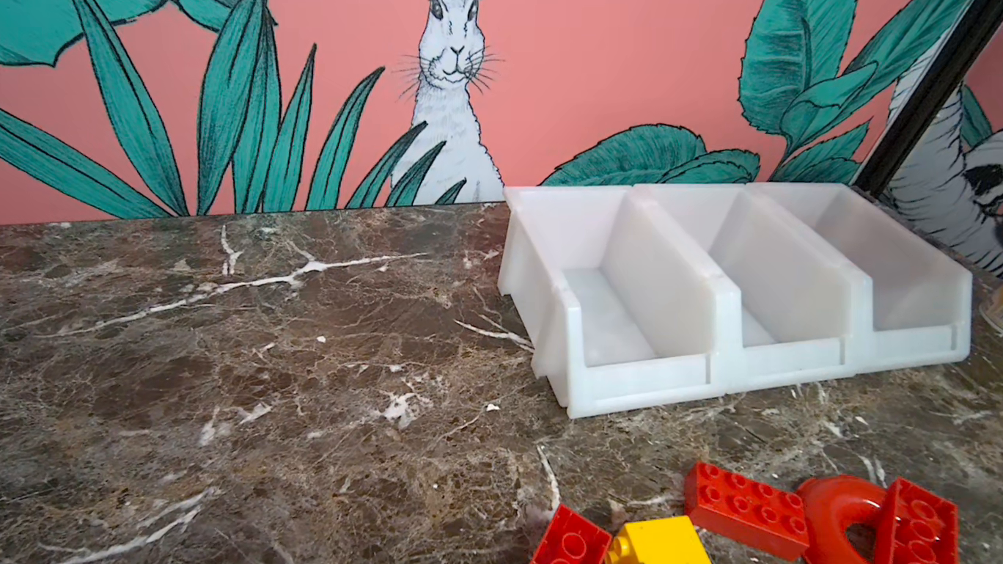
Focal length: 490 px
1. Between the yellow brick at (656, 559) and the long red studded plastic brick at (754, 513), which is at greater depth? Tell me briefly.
The long red studded plastic brick, I'd say.
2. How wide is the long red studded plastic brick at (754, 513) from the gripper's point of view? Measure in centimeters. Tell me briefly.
Around 3.7 centimetres across.
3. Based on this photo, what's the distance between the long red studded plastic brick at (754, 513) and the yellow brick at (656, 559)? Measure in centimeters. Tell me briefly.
Straight line: 8.6 centimetres.
